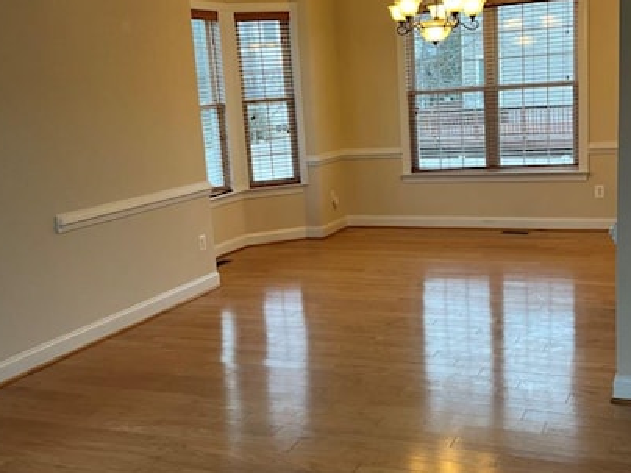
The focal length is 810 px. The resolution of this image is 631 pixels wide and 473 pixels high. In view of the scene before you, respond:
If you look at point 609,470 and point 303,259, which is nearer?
point 609,470

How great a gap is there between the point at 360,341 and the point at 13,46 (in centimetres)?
245

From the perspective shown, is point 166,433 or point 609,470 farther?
point 166,433

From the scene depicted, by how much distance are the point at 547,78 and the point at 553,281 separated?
2.43 meters

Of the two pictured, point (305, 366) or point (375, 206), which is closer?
point (305, 366)

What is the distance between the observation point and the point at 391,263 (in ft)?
21.7

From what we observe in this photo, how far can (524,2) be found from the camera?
7183mm

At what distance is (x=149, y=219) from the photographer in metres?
5.33

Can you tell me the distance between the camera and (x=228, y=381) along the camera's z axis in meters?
4.12

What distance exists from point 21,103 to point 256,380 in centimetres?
192

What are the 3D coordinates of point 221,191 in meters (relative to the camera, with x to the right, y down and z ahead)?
(-0.84, -0.40, 7.30)

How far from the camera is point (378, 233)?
26.1ft

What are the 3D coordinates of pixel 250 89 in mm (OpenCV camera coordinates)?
(-590, -1343, 7473)

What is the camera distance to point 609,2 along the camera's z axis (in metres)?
6.90

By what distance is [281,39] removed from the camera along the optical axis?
7.56m

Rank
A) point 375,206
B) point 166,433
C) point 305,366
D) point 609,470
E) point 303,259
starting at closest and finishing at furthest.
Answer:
1. point 609,470
2. point 166,433
3. point 305,366
4. point 303,259
5. point 375,206

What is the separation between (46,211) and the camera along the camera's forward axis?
4558 millimetres

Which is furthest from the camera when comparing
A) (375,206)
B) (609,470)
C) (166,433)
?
(375,206)

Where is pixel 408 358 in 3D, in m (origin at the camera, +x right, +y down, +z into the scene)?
(0.49, 0.65, 4.28)

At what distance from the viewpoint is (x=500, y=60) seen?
7429 millimetres

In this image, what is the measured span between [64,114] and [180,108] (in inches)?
42.6

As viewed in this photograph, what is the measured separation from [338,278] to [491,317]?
5.21 ft

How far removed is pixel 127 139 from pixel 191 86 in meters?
0.80
